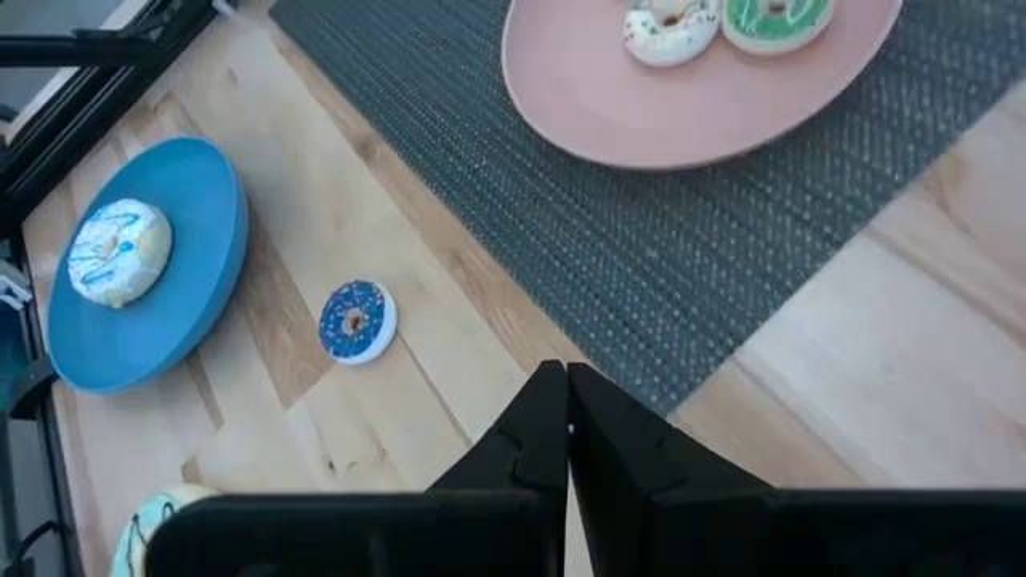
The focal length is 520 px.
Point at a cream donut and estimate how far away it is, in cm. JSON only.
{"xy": [119, 254], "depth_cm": 38.2}
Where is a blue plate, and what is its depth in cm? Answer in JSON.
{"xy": [116, 347], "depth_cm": 38.8}
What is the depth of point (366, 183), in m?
0.352
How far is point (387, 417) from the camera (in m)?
0.290
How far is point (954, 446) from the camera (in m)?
0.191
